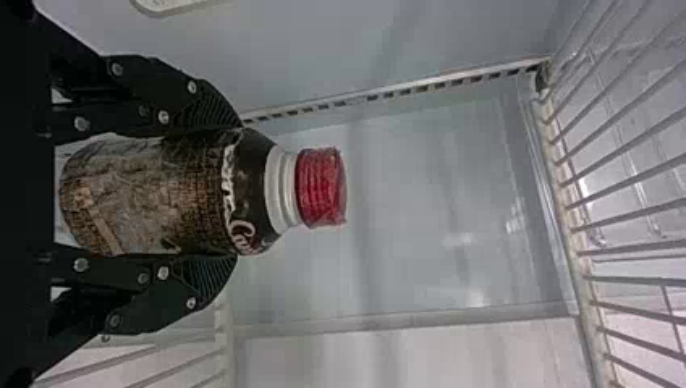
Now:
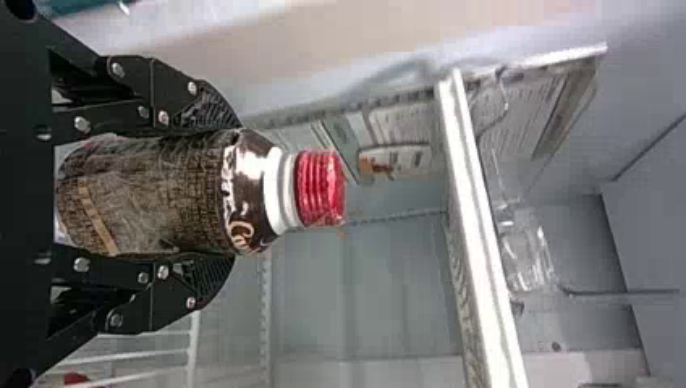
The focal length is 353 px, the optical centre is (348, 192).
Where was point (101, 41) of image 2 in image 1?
out of view
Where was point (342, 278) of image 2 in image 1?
[350, 197]
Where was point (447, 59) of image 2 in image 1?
out of view
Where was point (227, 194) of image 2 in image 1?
moved
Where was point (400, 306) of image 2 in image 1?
[453, 237]
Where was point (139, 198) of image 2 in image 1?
moved
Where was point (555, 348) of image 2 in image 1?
out of view
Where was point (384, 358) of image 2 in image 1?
[429, 323]
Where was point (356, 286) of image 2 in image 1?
[375, 209]
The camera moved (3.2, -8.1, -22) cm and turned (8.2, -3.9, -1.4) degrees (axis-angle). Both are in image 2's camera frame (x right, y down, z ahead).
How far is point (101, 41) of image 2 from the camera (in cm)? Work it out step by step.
In image 1: out of view, so can't triangulate
Depth ≈ 21.5 cm
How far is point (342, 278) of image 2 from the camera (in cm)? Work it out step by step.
In image 1: (350, 197)
Lens distortion: small
Without the rotation = (350, 197) rotated by (-8.2, 3.9, 1.4) degrees = (374, 248)
Disparity in x = 374 - 342 = 32 px
Pixels from centre = 374 - 348 = 26 px
Depth = (focal length × move right - pixels from centre × move ahead) / disparity = (353 × 3.2 - 26 × (-22)) / 32 = (1129.6 - (-572)) / 32 = 1701.6 / 32 = 53.2 cm
